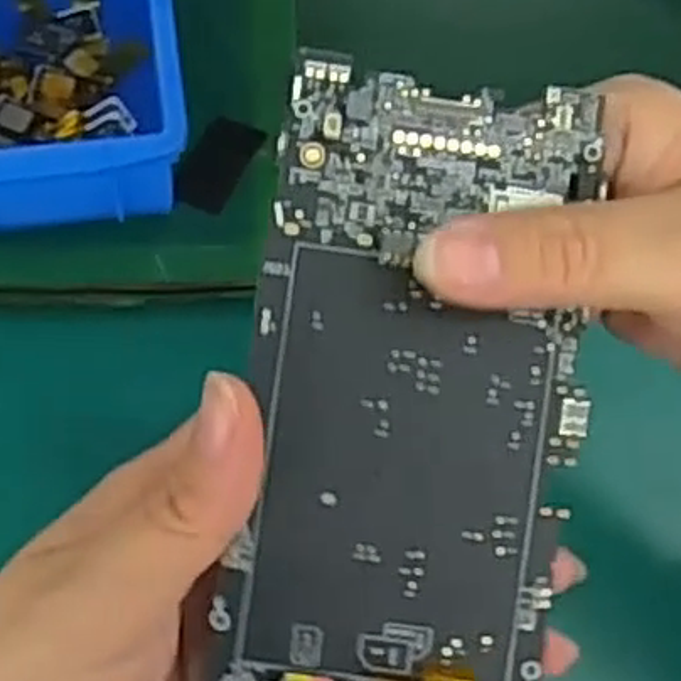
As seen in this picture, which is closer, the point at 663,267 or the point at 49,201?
the point at 663,267

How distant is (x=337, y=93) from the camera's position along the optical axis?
0.789 ft

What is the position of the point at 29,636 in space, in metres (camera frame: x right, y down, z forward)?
(-0.062, 0.059, 0.220)

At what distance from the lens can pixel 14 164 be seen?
1.119 ft

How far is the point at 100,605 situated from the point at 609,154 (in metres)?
0.14

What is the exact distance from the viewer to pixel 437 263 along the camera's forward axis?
0.23m

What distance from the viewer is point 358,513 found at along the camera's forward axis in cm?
24.2

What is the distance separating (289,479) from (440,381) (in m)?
0.04

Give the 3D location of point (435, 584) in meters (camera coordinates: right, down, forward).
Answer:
(0.021, 0.053, 0.245)

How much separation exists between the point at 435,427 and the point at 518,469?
2.0 cm

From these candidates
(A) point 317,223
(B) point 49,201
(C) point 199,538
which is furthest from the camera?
(B) point 49,201

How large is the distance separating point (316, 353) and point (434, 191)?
0.04m

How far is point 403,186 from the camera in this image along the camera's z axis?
24.3 centimetres

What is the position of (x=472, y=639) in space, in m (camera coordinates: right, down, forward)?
(0.029, 0.065, 0.246)

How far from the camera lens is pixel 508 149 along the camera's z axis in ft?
0.81

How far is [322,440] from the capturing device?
0.24 metres

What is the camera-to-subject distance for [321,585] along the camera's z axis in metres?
0.24

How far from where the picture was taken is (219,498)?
0.711 feet

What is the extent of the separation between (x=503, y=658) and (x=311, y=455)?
0.199 feet

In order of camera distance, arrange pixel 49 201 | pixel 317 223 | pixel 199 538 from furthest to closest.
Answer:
1. pixel 49 201
2. pixel 317 223
3. pixel 199 538

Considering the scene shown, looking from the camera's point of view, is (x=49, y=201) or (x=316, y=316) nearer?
(x=316, y=316)

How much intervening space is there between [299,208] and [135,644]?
0.10 m

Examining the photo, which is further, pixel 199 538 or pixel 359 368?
pixel 359 368
